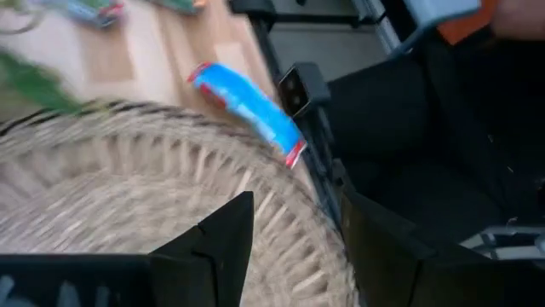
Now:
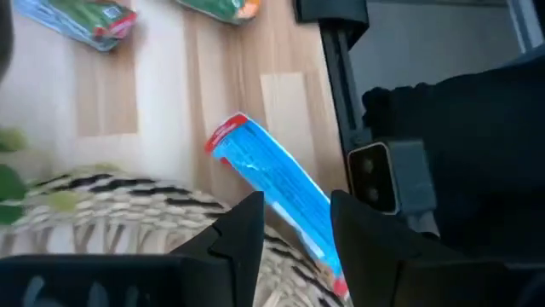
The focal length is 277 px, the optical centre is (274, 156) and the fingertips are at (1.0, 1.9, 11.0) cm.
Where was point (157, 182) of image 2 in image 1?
[157, 105]
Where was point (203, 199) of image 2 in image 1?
[191, 113]
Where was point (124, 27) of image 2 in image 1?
[116, 11]
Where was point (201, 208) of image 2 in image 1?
[190, 119]
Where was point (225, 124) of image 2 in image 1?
[198, 67]
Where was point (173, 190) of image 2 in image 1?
[169, 109]
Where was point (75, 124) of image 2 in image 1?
[86, 74]
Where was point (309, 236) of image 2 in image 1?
[264, 124]
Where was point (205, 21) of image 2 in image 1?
[169, 13]
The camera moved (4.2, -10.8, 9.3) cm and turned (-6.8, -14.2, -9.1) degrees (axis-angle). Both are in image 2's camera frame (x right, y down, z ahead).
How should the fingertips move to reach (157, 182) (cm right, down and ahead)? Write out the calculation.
Match in image 1: (157, 105)
Lens distortion: small
Corrected for the turn = (157, 105) rotated by (6.8, 14.2, 9.1) degrees = (241, 63)
Shift in y = 63 − 182 = -119 px
Pixels from centre = 63 − 156 = -93 px
Depth = (focal length × move down − pixels from centre × move ahead) ÷ shift = (277 × (-10.8) − (-93) × 9.3) ÷ (-119) = (-2991.6 − (-864.9)) ÷ (-119) = -2126.7 ÷ (-119) = 17.9 cm
Right of the camera = (x − centre x) × depth ÷ focal length = (157 − 274) × 17.9 ÷ 277 = -7.6 cm
Down from the camera = (y − centre y) × depth ÷ focal length = (182 − 156) × 17.9 ÷ 277 = 1.7 cm
Offset = (right, down, depth) − fingertips = (-7.6, 1.7, 17.9) − (1.0, 1.9, 11.0) = (-8.6, -0.2, 6.9) cm
Would closing now pinch that exact spot? no
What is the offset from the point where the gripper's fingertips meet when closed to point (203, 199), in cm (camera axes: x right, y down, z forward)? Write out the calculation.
Match in image 1: (191, 113)
Lens distortion: small
Corrected for the turn = (191, 113) rotated by (6.8, 14.2, 9.1) degrees = (271, 74)
Shift in y = 74 − 199 = -125 px
Pixels from centre = 74 − 156 = -82 px
Depth = (focal length × move down − pixels from centre × move ahead) ÷ shift = (277 × (-10.8) − (-82) × 9.3) ÷ (-125) = (-2991.6 − (-762.6)) ÷ (-125) = -2229 ÷ (-125) = 17.8 cm
Right of the camera = (x − centre x) × depth ÷ focal length = (203 − 274) × 17.8 ÷ 277 = -4.6 cm
Down from the camera = (y − centre y) × depth ÷ focal length = (199 − 156) × 17.8 ÷ 277 = 2.8 cm
Offset = (right, down, depth) − fingertips = (-4.6, 2.8, 17.8) − (1.0, 1.9, 11.0) = (-5.6, 0.9, 6.8) cm
Would closing now pinch that exact spot? no
